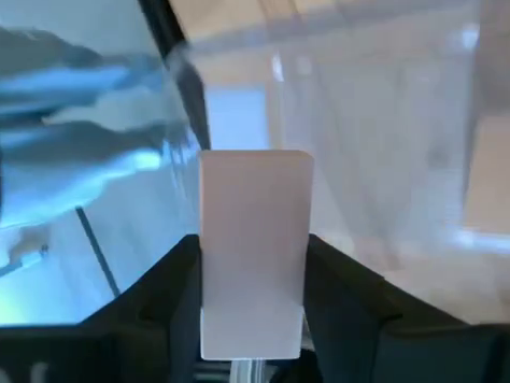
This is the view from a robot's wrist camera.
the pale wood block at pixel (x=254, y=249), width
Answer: I'd put it at 2.7cm.
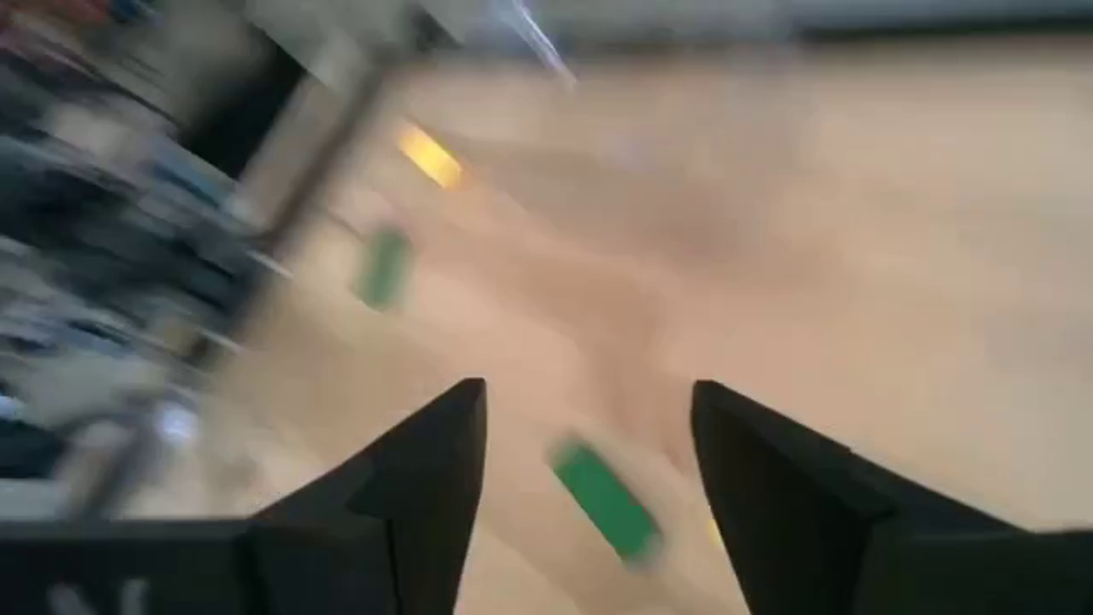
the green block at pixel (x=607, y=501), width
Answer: I'd put it at 2.9cm.
